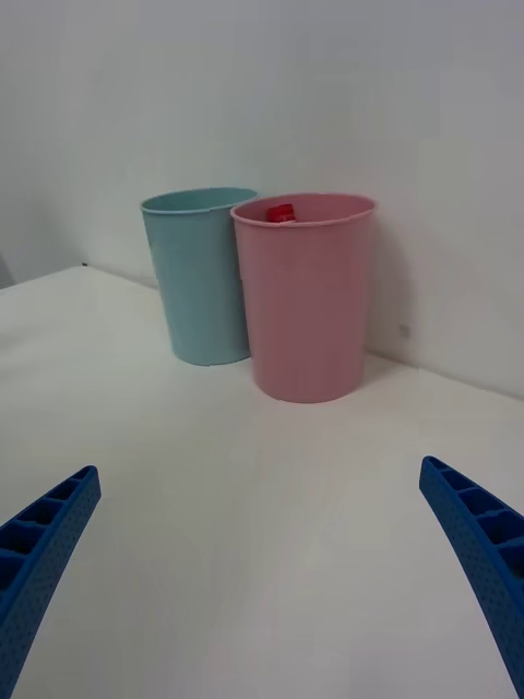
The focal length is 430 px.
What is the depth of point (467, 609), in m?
0.308
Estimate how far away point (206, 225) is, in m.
0.521
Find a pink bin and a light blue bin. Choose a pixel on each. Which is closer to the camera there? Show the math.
Pink bin: pixel (306, 299), depth ≈ 46.3 cm
Light blue bin: pixel (193, 248), depth ≈ 53.7 cm
Depths: 46.3 < 53.7
Answer: pink bin
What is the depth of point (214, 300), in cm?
57.6
